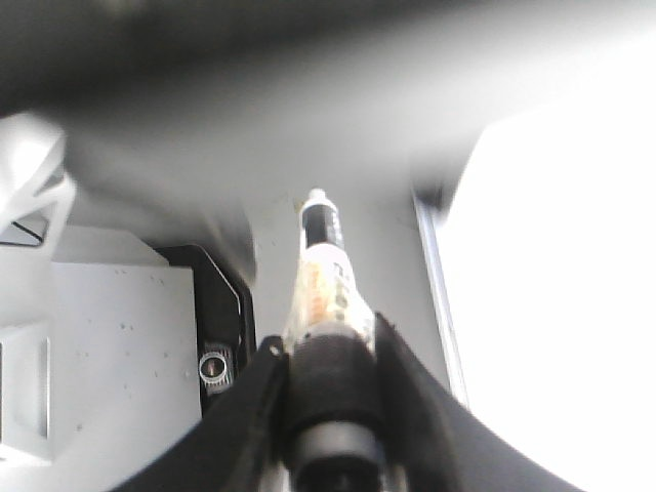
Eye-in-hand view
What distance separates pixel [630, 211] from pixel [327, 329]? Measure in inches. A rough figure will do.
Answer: 12in
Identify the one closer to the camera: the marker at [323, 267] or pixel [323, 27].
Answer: The marker at [323, 267]
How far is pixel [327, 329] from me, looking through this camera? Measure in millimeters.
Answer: 111mm
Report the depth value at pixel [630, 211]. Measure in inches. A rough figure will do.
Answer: 13in
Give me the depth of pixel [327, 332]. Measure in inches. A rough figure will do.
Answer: 4in
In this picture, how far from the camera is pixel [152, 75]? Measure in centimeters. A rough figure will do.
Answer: 25cm
